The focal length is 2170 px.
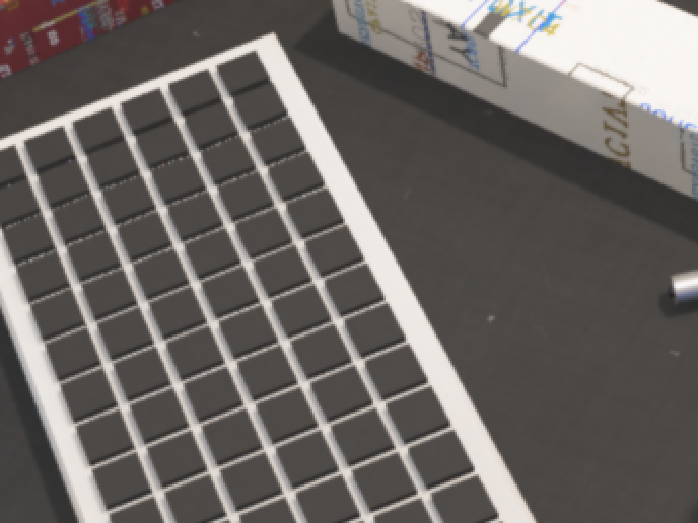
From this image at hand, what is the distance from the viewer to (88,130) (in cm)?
79.1

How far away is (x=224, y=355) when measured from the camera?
719 mm

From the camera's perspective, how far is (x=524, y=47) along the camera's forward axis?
0.757 metres

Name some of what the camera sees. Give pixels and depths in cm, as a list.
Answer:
- keyboard (270, 457): 69.0 cm

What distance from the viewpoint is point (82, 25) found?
0.838 meters

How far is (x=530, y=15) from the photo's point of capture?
0.766 meters
